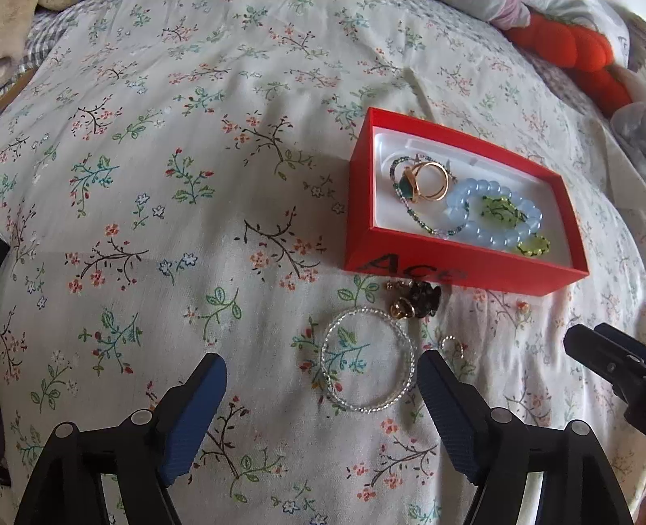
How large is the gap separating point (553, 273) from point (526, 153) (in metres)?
0.202

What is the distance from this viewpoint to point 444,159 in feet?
0.616

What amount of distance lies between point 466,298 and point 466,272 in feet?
0.101

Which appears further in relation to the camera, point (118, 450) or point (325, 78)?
point (325, 78)

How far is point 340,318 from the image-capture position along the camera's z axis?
0.568 feet

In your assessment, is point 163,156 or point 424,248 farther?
point 163,156

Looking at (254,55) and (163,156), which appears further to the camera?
(254,55)

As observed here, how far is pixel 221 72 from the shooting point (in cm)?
22.8

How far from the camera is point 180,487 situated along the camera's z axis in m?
0.116

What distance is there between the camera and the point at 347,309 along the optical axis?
0.178m

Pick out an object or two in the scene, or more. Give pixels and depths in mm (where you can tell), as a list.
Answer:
- small hoop (451, 345)
- blue bead bracelet (480, 234)
- gold ring (430, 184)
- clear bead bangle (367, 359)
- red box (451, 270): 171 mm

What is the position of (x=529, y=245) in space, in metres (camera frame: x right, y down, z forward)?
(0.144, -0.019, 0.172)

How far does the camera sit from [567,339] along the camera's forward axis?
122 mm

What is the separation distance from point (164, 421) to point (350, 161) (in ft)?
0.679

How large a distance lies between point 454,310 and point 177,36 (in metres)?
0.451

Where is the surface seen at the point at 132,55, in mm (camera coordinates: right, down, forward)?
(-234, -263, 231)

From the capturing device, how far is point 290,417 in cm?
14.8

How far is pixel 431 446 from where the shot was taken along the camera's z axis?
156 millimetres
